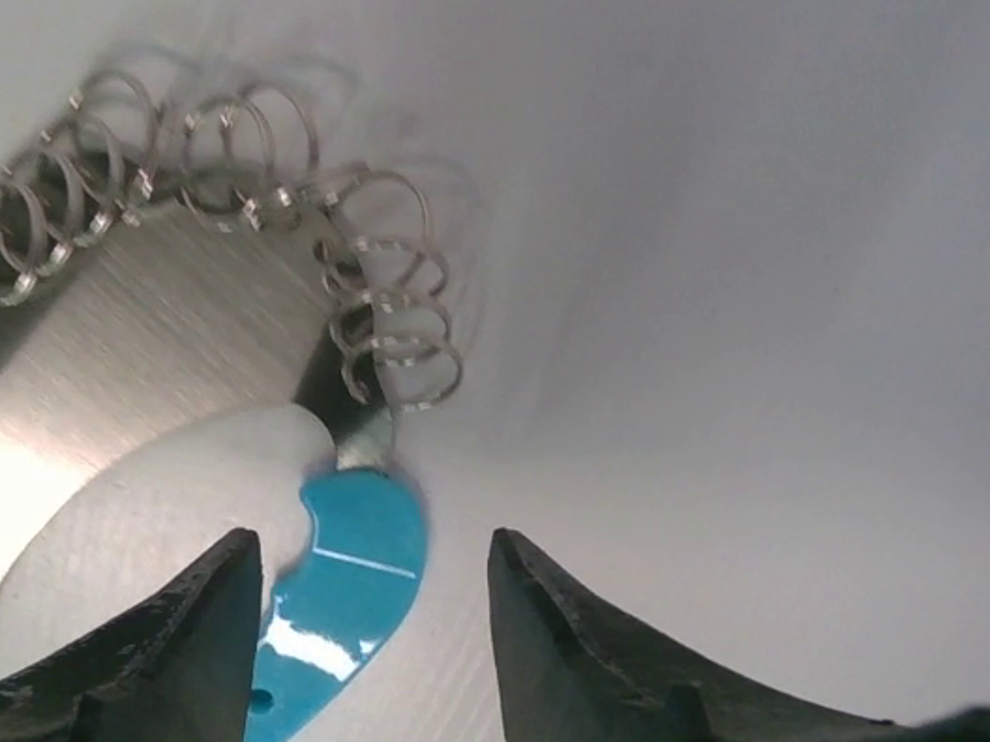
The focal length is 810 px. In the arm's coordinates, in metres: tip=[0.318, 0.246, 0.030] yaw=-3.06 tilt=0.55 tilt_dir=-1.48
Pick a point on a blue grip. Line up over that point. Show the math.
Blue grip: pixel (344, 598)
Where the gripper would land: (373, 497)
Error right in the image ≈ -0.007 m
Error up in the image ≈ -0.025 m
Image right, in the arm's axes = (cos(yaw), sin(yaw)) = (cos(-3.06), sin(-3.06)) = (-0.997, -0.082)
Image up, in the arm's axes = (-sin(yaw), cos(yaw)) = (0.082, -0.997)
Move = error right × image right + error up × image up = -0.007 × (-0.997, -0.082) + (-0.025) × (0.082, -0.997) = (0.005, 0.025) m
New position = tip + move = (0.318, 0.246) + (0.005, 0.025) = (0.323, 0.271) m
Length of the move = √(0.005² + 0.025²) = 0.025 m
Lined up before moving (within 0.02 m)? 0.025 ≥ 0.02, so no
